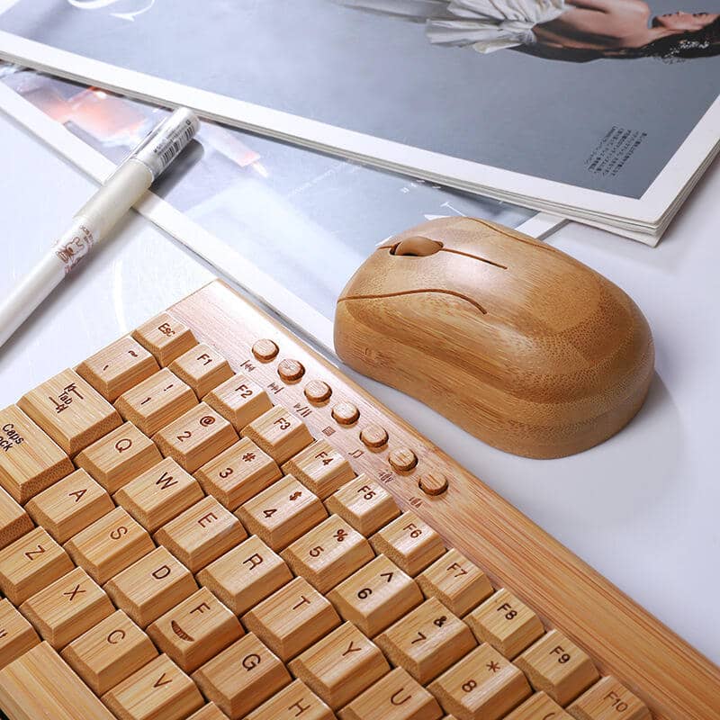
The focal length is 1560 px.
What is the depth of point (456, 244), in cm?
43.1
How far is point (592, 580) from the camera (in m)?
0.388
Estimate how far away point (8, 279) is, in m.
0.477
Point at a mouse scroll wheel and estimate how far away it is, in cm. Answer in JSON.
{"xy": [416, 247], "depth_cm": 43.4}
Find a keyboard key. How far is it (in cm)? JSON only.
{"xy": [70, 411], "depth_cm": 41.1}
